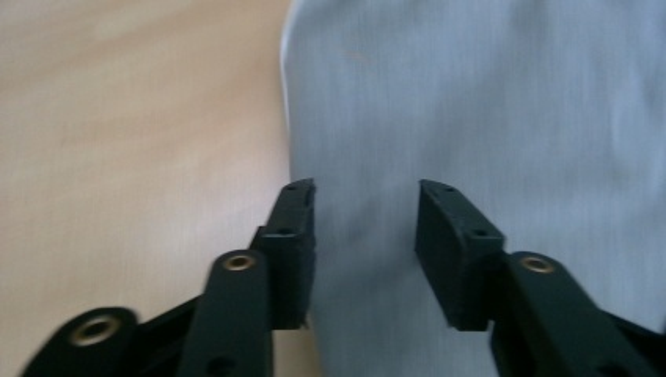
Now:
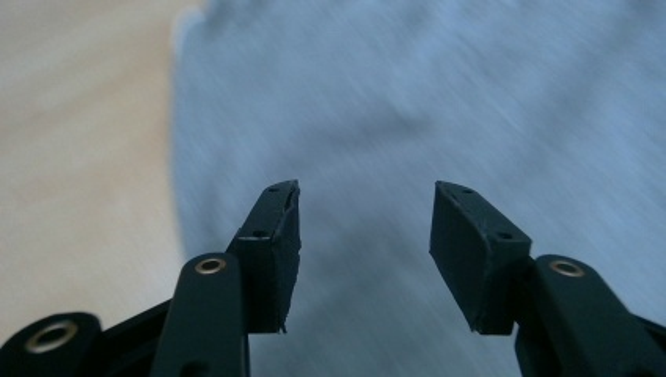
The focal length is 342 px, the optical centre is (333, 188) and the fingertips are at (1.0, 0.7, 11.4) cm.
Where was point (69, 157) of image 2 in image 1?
[128, 96]
